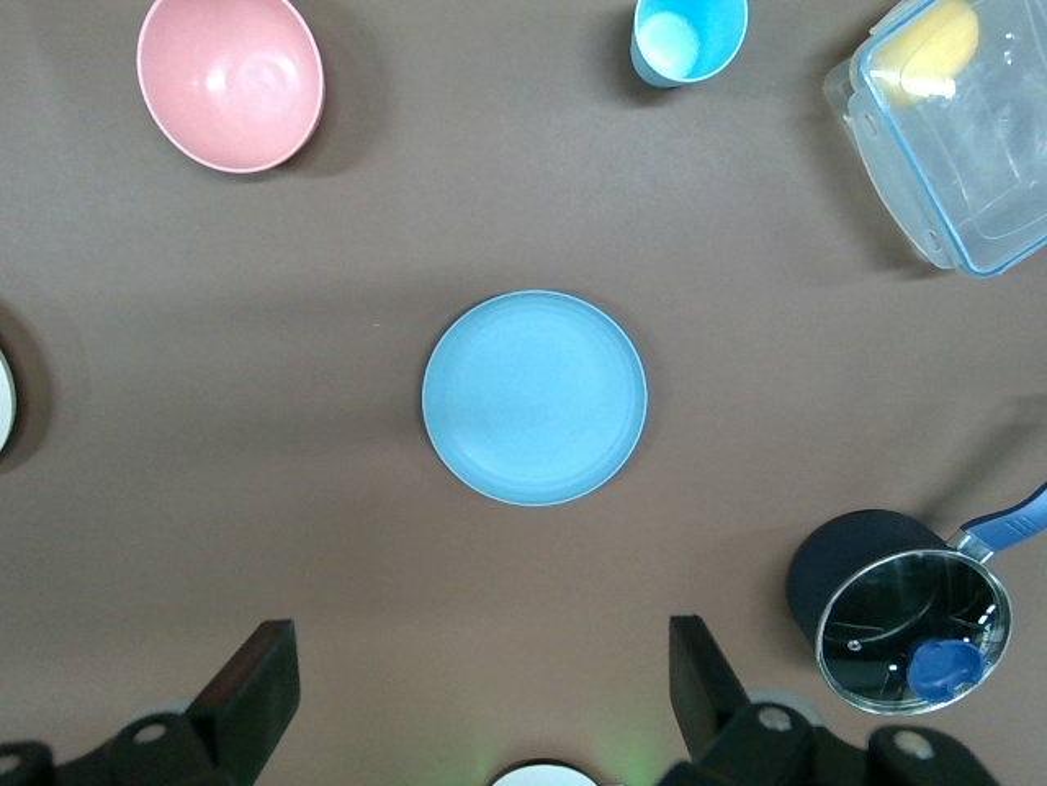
The blue plate at pixel (535, 385) measures 19.8 centimetres across.
The photo places the blue plate at pixel (535, 385) at a depth of 57.9 centimetres.
The range from the camera to the small blue cup at pixel (684, 40) is 49.7 centimetres.
